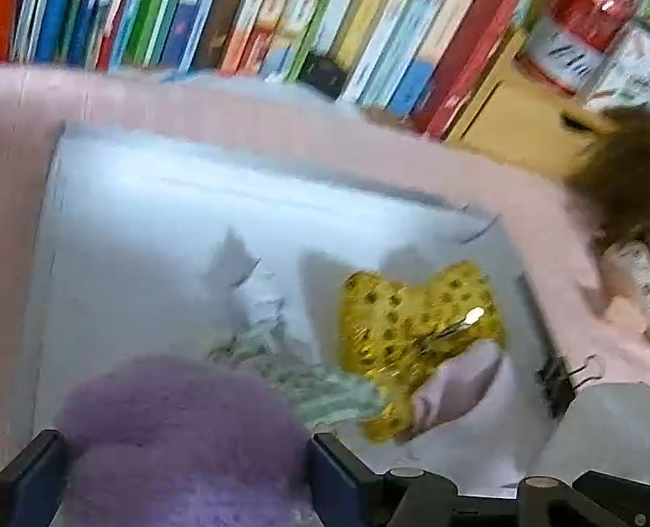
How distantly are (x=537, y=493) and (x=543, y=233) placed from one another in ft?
1.510

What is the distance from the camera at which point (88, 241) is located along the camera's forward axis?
0.984 feet

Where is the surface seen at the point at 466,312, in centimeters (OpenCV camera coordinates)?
(7.8, 2.6, 33.0)

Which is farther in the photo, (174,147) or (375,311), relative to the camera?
(174,147)

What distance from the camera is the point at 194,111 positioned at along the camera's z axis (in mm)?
422

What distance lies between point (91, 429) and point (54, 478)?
0.056 ft

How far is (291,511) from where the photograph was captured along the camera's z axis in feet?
0.429

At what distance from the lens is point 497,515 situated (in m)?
0.092

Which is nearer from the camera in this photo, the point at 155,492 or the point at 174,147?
the point at 155,492

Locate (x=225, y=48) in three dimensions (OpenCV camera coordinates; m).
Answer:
(-0.073, -0.169, 0.459)

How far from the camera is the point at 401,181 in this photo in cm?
47.5

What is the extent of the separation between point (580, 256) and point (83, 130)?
0.423m

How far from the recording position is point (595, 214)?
0.588 meters

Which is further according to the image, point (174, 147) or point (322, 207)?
point (322, 207)

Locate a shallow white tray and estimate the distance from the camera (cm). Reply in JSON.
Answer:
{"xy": [61, 238], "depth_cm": 29.3}

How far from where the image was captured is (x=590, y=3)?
0.453 metres

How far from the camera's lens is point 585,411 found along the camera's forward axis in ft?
0.810

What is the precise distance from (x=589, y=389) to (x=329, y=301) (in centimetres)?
15.4
